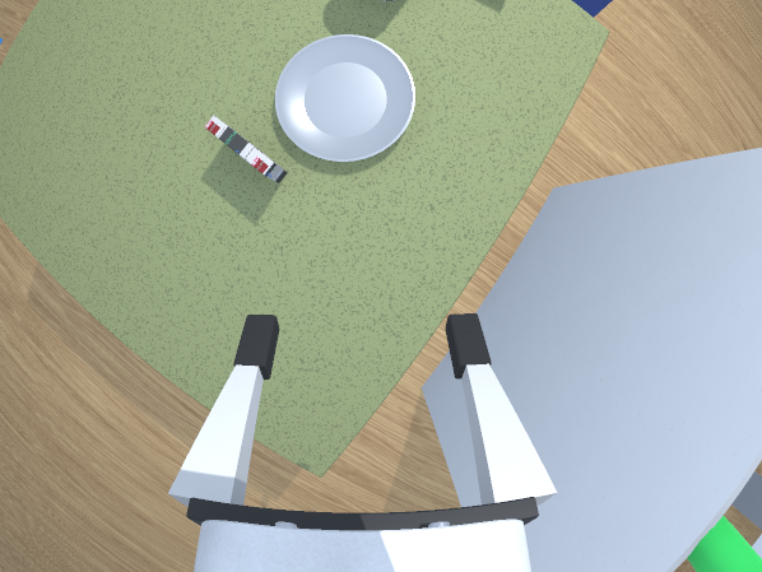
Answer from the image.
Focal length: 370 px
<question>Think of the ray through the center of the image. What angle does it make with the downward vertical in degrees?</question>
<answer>9</answer>
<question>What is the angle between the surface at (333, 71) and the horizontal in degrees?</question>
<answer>1</answer>
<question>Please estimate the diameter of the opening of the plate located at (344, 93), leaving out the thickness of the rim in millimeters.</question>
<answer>146</answer>
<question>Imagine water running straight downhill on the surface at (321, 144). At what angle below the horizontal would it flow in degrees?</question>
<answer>27</answer>
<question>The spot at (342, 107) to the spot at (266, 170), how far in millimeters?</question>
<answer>120</answer>
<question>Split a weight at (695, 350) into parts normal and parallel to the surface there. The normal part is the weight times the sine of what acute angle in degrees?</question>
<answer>0</answer>
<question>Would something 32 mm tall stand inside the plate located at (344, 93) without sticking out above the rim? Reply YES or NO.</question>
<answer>NO</answer>
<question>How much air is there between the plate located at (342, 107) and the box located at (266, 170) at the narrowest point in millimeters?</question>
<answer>29</answer>
